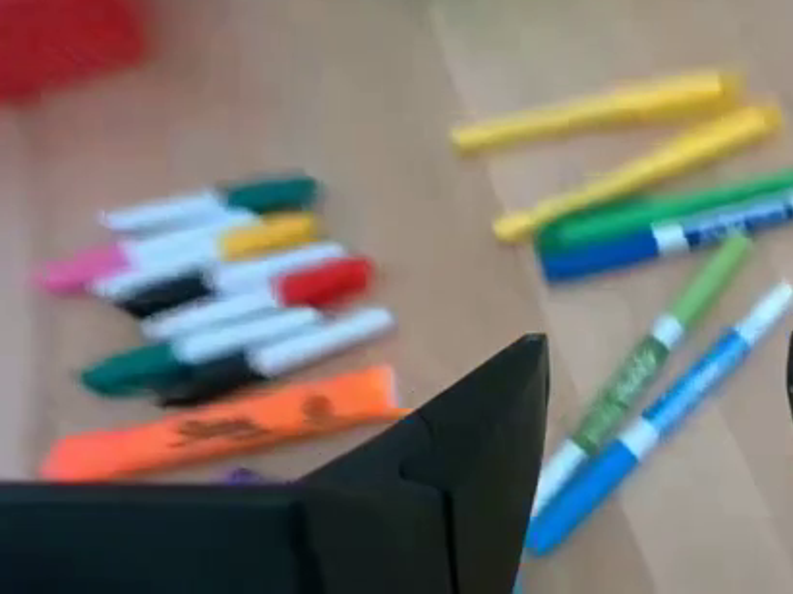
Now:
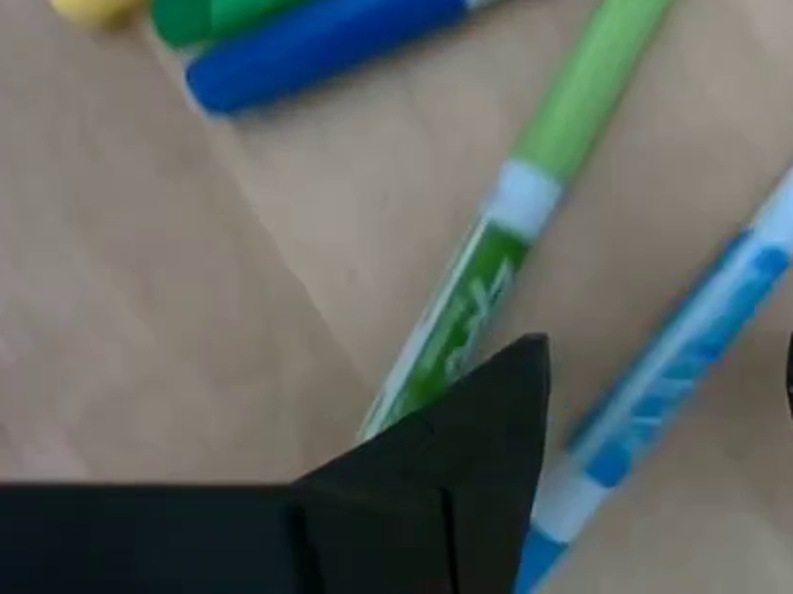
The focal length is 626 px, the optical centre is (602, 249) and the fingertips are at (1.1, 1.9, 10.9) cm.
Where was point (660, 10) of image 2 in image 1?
[736, 261]
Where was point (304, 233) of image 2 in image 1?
[571, 334]
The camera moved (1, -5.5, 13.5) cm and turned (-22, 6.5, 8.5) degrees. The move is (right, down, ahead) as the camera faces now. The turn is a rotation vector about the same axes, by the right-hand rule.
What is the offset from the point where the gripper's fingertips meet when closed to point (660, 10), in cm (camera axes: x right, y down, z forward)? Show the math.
In image 1: (736, 261)
Lens distortion: small, but there's too little parallax to triangulate reliably
Estimated depth: about 10.9 cm
Right of the camera = (x - centre x) * depth / focal length = (660 - 602) * 10.9 / 626 = 1.0 cm
Down from the camera = (y - centre y) * depth / focal length = (10 - 249) * 10.9 / 626 = -4.2 cm
From the fingertips = (right, down, depth) - fingertips = (1.0, -4.2, 10.9) - (1.1, 1.9, 10.9) = (-0.1, -6.1, 0.0) cm
Would closing now pinch that exact spot? no
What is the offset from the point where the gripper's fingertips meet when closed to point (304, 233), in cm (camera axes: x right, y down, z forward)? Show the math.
In image 1: (571, 334)
Lens distortion: small
With the camera's turn undone = (571, 334) rotated by (22, -6.5, -8.5) degrees = (492, 99)
Parallax in x = 492 - 304 = 188 px
Pixels from centre = 492 - 602 = -110 px
Depth = (focal length * move right - pixels from centre * move ahead) / parallax = (626 * 1 - (-110) * 13.5) / 188 = (626 - (-1485)) / 188 = 2111 / 188 = 11.2 cm
Right of the camera = (x - centre x) * depth / focal length = (304 - 602) * 11.2 / 626 = -5.3 cm
Down from the camera = (y - centre y) * depth / focal length = (233 - 249) * 11.2 / 626 = -0.3 cm
From the fingertips = (right, down, depth) - fingertips = (-5.3, -0.3, 11.2) - (1.1, 1.9, 10.9) = (-6.4, -2.2, 0.3) cm
Would closing now pinch that exact spot? no
